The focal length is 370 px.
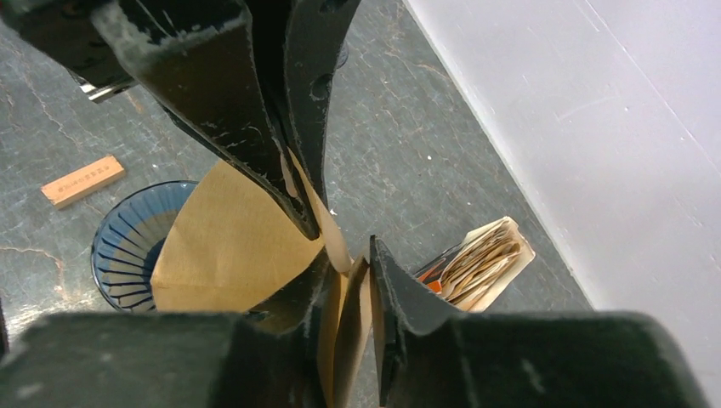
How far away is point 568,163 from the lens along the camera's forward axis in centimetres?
59.6

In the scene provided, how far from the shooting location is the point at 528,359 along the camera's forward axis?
0.031 meters

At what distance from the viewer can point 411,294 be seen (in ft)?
0.290

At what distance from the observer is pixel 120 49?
57mm

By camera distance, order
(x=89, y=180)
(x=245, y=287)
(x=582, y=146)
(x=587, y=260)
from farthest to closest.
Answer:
1. (x=587, y=260)
2. (x=582, y=146)
3. (x=89, y=180)
4. (x=245, y=287)

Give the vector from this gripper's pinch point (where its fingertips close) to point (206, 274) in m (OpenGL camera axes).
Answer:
(-0.064, -0.013, -0.008)

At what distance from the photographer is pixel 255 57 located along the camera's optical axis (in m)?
0.087

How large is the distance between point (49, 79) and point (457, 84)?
0.632m

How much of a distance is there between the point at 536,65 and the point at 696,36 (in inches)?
7.87

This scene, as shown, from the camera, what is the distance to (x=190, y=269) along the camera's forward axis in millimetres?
156

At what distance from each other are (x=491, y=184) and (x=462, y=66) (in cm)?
25.1

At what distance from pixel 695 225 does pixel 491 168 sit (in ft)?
0.930

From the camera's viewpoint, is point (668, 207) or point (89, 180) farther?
point (668, 207)

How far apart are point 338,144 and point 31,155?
1.196 ft

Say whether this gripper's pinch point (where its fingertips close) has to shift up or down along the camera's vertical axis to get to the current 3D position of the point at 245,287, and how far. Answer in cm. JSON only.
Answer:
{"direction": "down", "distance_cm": 1.9}

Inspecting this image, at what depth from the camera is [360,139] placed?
1.874 ft

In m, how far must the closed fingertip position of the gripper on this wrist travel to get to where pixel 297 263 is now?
0.030

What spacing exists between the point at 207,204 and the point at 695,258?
0.619 metres

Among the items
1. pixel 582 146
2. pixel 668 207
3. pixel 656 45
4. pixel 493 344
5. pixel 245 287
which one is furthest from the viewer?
pixel 582 146

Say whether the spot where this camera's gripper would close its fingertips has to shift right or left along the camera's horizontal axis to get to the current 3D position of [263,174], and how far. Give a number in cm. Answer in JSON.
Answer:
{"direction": "left", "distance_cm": 2.8}

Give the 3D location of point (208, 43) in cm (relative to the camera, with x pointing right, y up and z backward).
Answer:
(-2.5, 2.7, -6.1)

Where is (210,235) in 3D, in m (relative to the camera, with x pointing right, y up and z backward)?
(-0.064, -0.013, -0.159)

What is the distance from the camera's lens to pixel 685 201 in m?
0.481

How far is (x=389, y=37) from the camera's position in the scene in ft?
2.285

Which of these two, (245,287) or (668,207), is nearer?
(245,287)

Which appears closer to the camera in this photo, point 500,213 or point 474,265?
point 474,265

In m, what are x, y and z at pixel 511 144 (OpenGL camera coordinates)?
(0.279, 0.112, -0.670)
